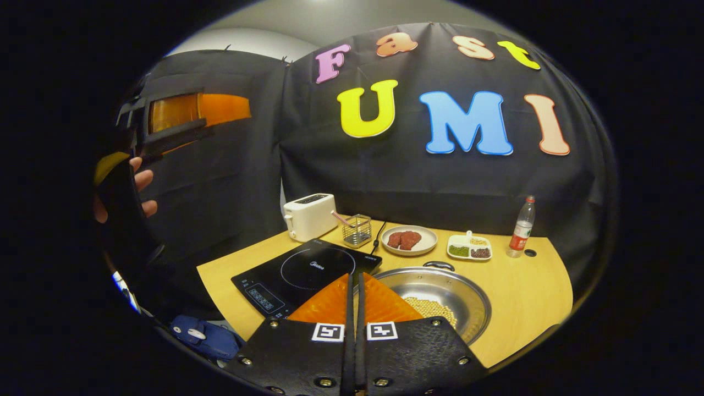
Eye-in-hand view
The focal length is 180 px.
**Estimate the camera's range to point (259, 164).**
1061 millimeters

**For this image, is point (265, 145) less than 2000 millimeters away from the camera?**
yep

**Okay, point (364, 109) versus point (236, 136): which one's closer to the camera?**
point (364, 109)

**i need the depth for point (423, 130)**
622 millimeters

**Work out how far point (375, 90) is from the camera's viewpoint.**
681 millimeters

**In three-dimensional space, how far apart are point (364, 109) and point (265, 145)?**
718 millimeters

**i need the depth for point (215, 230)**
906 millimeters

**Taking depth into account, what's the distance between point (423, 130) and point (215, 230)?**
1348 millimeters

